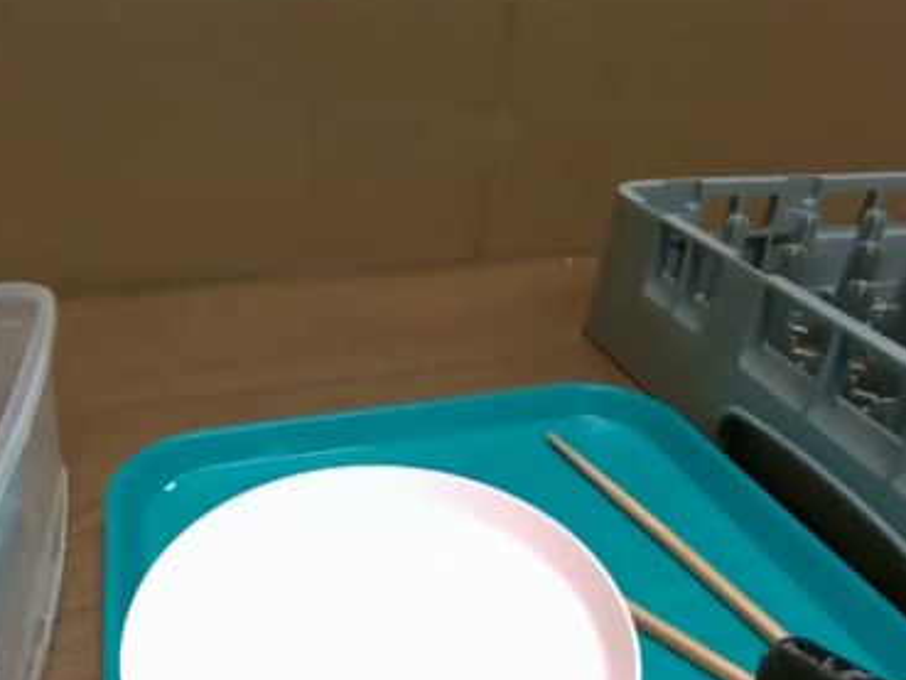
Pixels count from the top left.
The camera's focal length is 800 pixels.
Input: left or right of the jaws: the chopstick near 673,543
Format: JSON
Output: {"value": "right"}
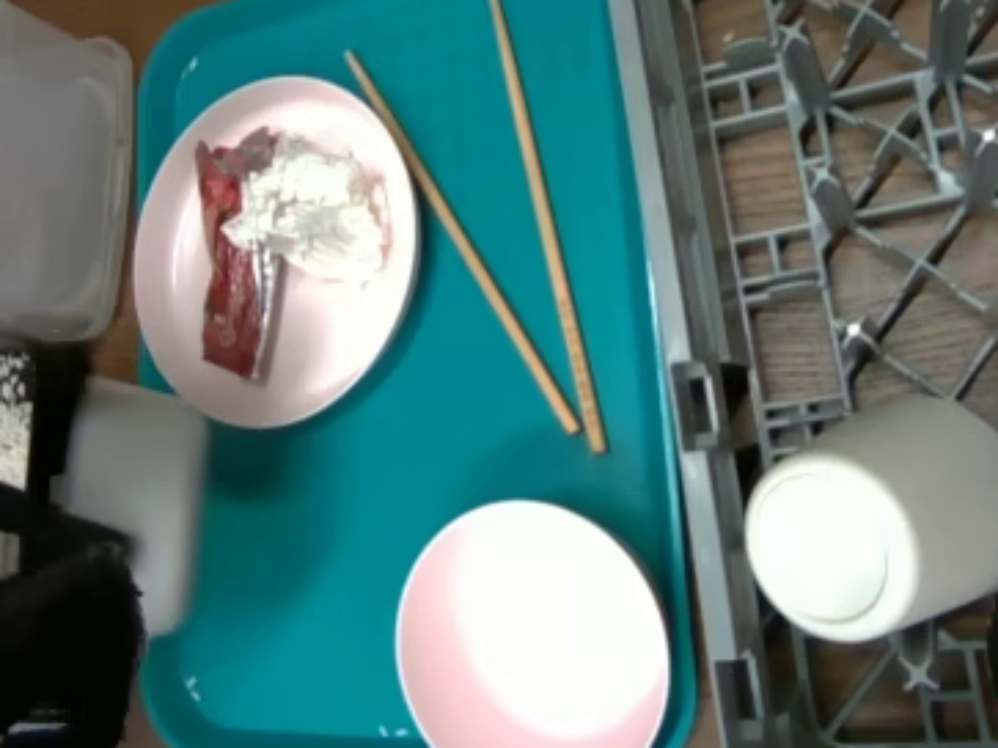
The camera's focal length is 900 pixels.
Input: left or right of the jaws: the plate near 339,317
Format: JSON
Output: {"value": "left"}
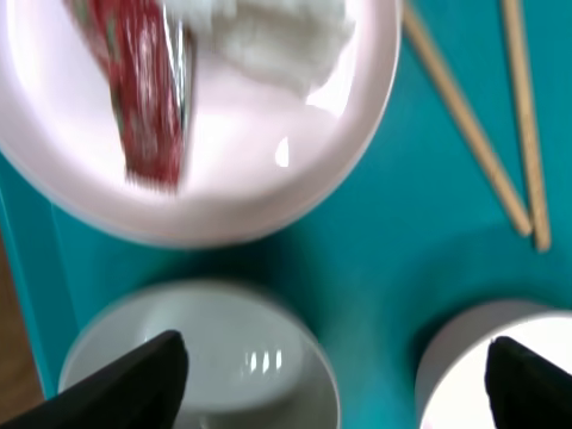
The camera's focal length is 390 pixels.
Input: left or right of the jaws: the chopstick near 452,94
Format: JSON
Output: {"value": "right"}
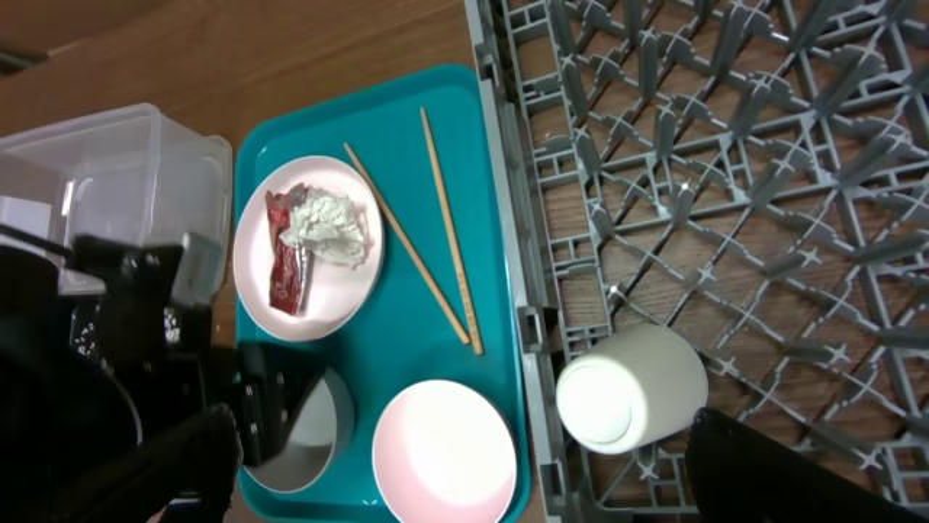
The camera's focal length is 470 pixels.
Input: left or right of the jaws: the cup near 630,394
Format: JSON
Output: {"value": "right"}
